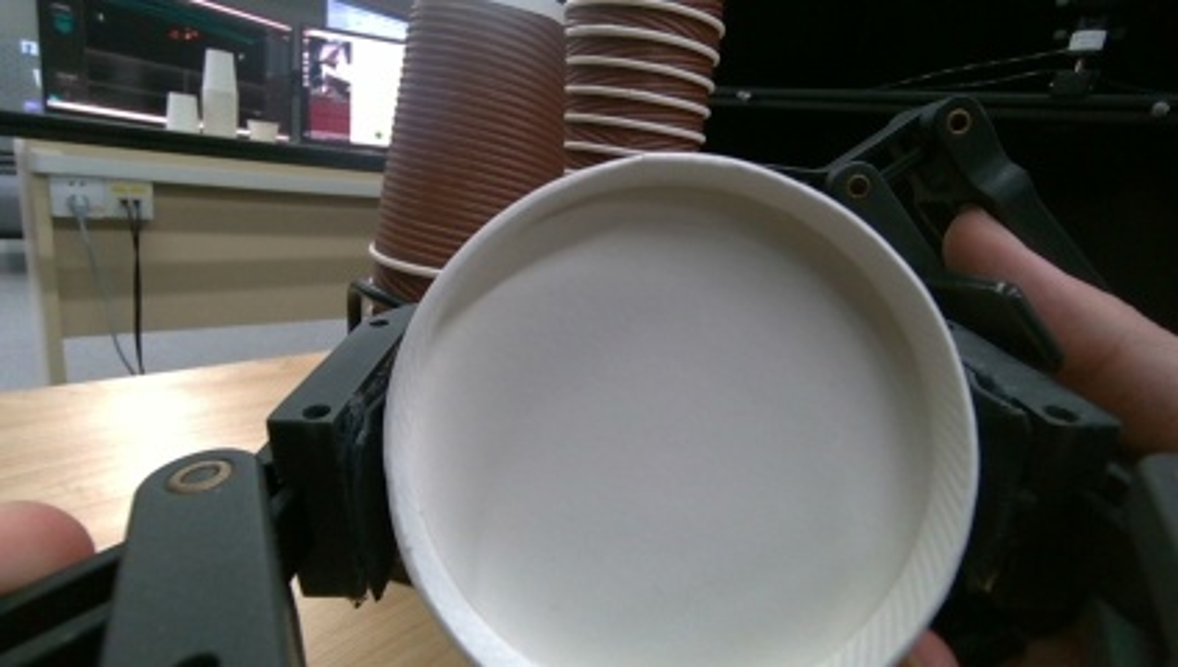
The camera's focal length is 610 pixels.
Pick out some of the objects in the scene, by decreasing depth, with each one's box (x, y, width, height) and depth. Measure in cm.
- computer monitor: [300, 25, 106, 122]; 194.6 cm
- computer monitor: [36, 0, 258, 133]; 148.5 cm
- white power outlet: [108, 181, 45, 39]; 129.3 cm
- white power outlet: [50, 175, 58, 45]; 124.5 cm
- brown ribbed paper cup: [370, 0, 194, 300]; 23.1 cm

